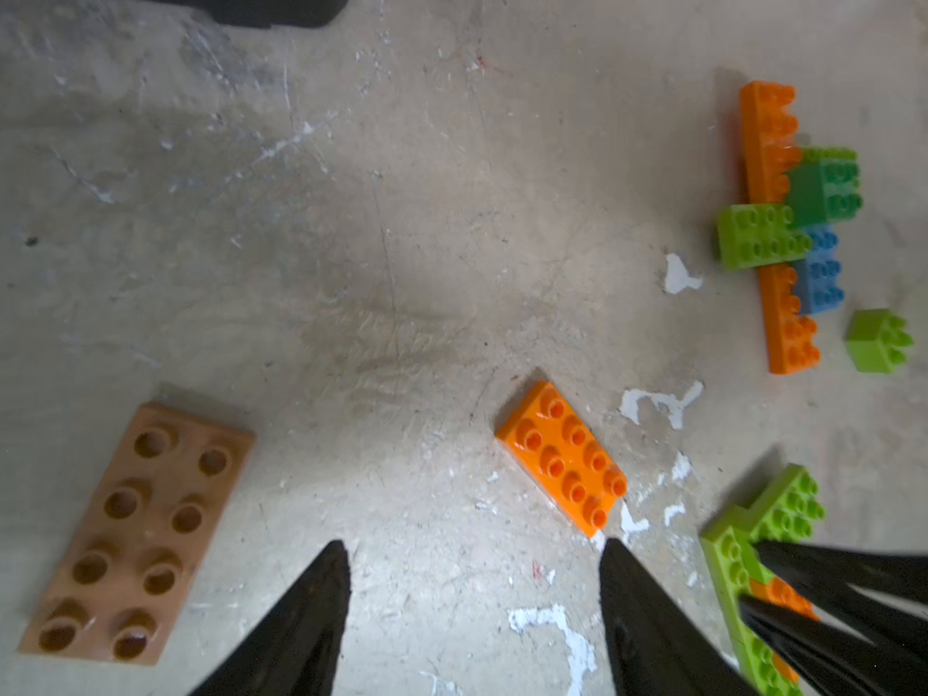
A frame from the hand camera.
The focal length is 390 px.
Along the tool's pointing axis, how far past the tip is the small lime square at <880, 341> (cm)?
17.9 cm from the fingertips.
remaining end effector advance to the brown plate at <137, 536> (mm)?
12 mm along the approach axis.
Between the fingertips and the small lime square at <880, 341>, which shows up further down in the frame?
The fingertips are further down in the frame.
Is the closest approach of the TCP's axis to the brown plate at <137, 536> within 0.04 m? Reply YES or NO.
NO
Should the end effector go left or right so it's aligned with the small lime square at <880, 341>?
Going by the photo, right.
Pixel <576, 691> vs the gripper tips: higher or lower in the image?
In the image, pixel <576, 691> appears lower than the gripper tips.
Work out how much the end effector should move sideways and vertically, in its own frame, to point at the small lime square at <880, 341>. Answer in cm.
It's 27.9 cm to the right and 3.3 cm down.
